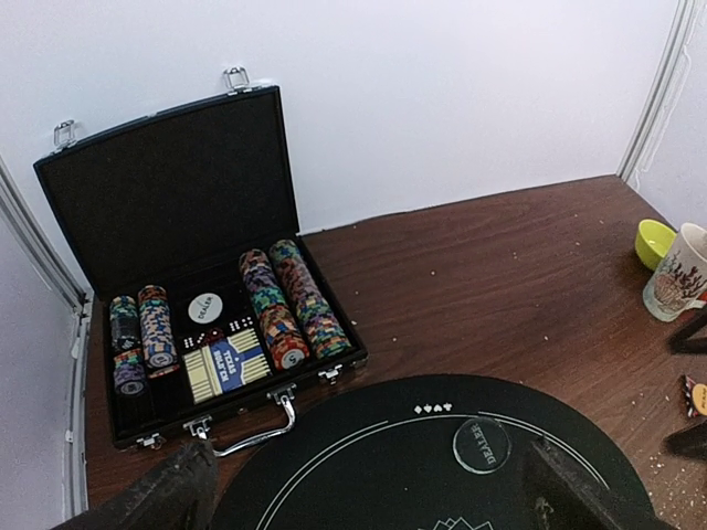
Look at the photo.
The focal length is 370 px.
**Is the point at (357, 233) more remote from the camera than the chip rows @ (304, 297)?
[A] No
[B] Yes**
[B] Yes

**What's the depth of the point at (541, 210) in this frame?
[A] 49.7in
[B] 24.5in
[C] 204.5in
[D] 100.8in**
[B] 24.5in

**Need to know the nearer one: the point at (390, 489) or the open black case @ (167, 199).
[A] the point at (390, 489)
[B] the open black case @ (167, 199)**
[A] the point at (390, 489)

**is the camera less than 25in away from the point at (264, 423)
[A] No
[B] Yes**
[B] Yes

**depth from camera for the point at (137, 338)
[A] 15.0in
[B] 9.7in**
[A] 15.0in

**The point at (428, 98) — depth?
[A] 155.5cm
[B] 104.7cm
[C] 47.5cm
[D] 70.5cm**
[C] 47.5cm

